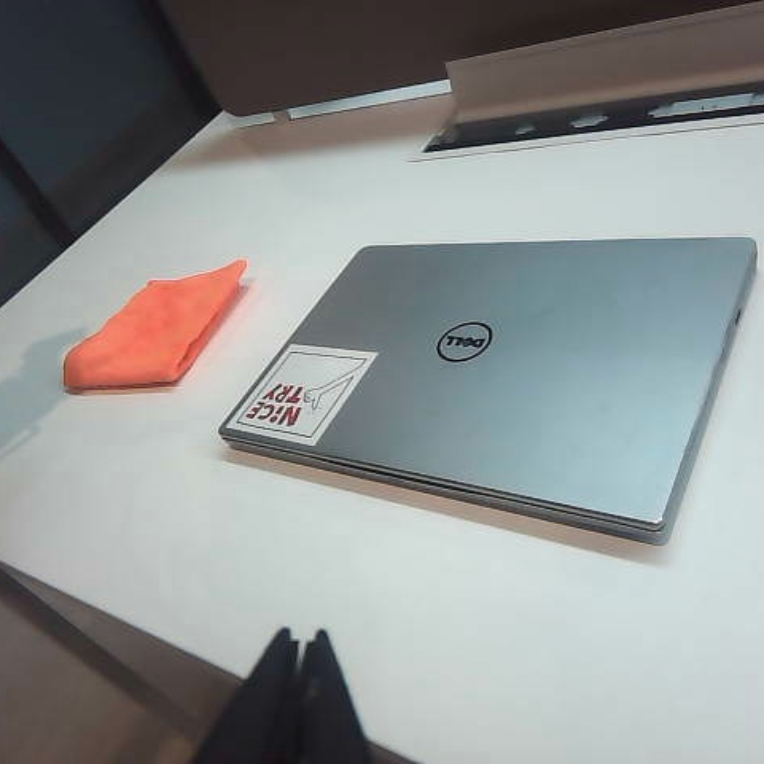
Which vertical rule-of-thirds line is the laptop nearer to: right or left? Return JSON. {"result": "right"}
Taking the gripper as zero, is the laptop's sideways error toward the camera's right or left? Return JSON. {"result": "right"}
